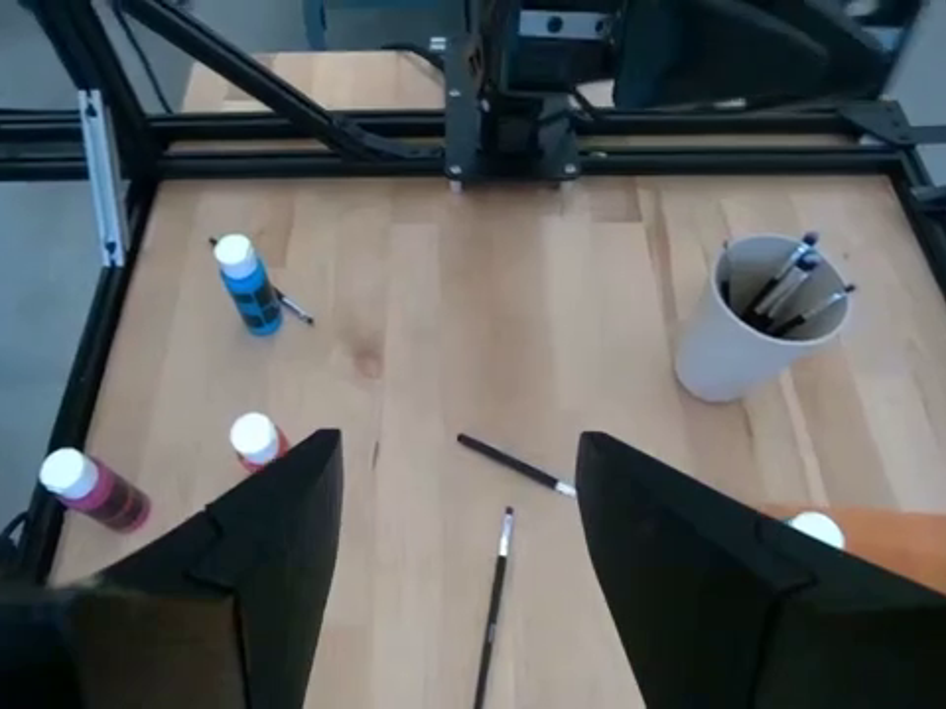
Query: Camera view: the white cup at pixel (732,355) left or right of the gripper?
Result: Right, that's it.
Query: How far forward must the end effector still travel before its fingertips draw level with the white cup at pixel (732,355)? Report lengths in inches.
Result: Something like 12.0 in.
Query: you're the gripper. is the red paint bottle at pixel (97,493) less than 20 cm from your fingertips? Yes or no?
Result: No.
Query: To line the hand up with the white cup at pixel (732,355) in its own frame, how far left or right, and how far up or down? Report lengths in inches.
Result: To center the white cup at pixel (732,355) on the tool axis, the gripper moves 8.2 in to the right and 3.9 in down.
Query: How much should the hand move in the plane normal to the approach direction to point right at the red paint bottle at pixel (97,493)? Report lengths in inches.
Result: You'd move 8.3 in to the left and 6.9 in down.
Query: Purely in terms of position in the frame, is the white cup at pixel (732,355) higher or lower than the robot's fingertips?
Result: The white cup at pixel (732,355) is higher in the frame.
